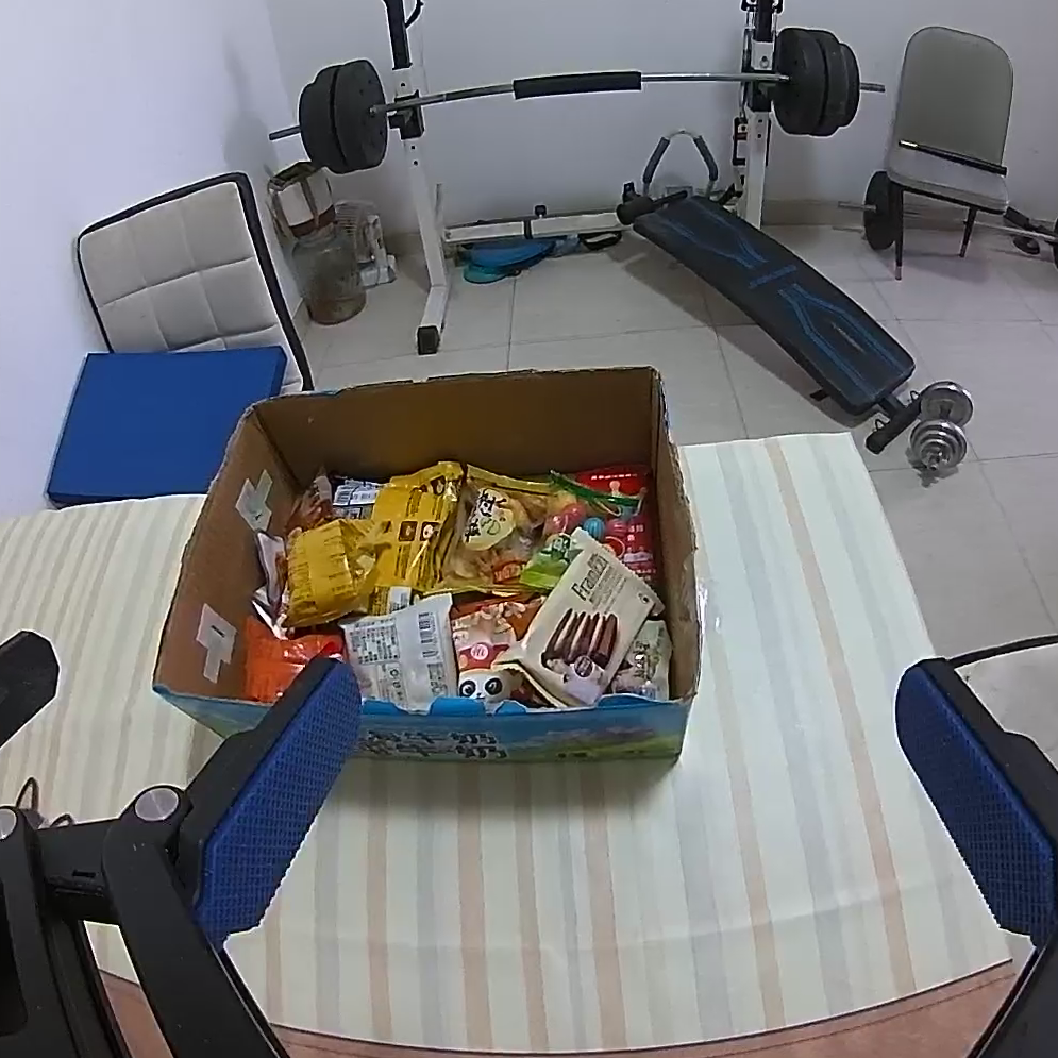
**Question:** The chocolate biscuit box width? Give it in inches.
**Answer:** 2.4 inches

